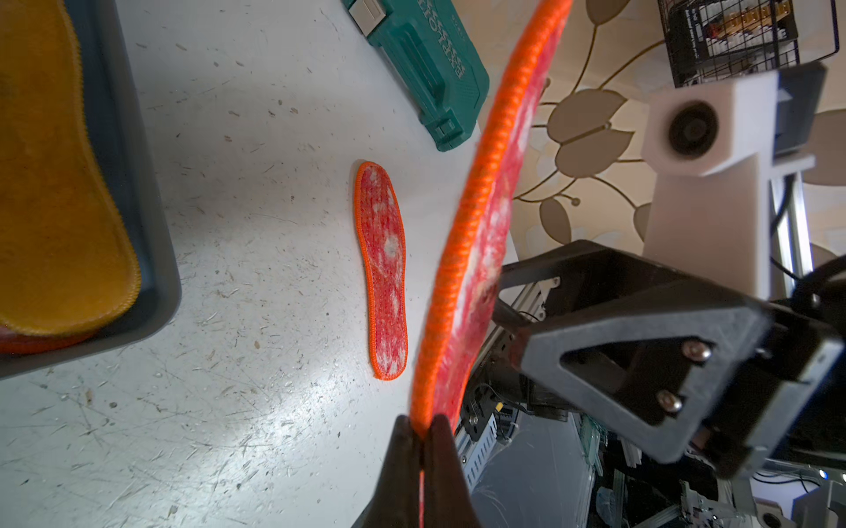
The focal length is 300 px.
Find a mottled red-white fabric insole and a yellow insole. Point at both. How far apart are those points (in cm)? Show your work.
Mottled red-white fabric insole: at (380, 232), depth: about 35.7 cm
Yellow insole: at (80, 290), depth: about 16.7 cm
Offset across the image: about 15.3 cm
Depth offset = 35.7 - 16.7 = 19.0 cm
Distance = sqrt(offset across the image^2 + depth offset^2) = sqrt(15.3^2 + 19.0^2) = 24.4 cm
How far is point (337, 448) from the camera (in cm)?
28.6
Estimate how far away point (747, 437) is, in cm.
10.9
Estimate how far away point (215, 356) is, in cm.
22.4
